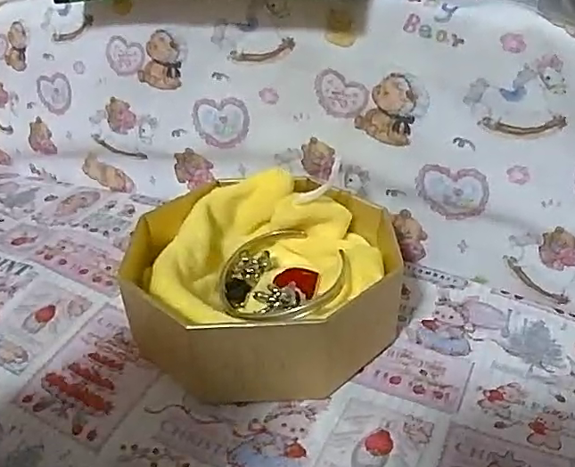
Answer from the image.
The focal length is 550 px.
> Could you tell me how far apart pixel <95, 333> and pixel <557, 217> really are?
About 9 inches
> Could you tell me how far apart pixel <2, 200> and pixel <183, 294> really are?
About 9 inches
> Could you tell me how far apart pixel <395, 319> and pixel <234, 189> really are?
About 4 inches
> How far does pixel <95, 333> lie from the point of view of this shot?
About 10 inches
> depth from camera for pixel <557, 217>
About 9 inches
